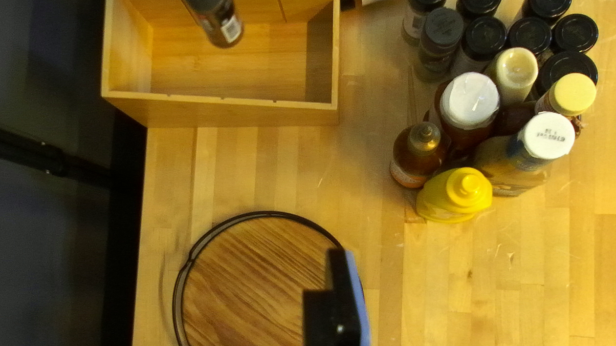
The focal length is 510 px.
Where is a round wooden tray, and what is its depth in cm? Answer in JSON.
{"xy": [256, 262], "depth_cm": 65.4}
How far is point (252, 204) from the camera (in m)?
0.688
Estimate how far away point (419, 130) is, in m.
0.516
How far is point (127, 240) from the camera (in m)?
0.961
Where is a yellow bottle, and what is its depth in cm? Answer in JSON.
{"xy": [455, 194], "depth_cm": 51.7}
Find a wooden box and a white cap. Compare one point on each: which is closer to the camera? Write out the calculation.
Wooden box: at (181, 82), depth ≈ 70.6 cm
White cap: at (468, 104), depth ≈ 51.1 cm
Comparison: 51.1 < 70.6
Closer: white cap
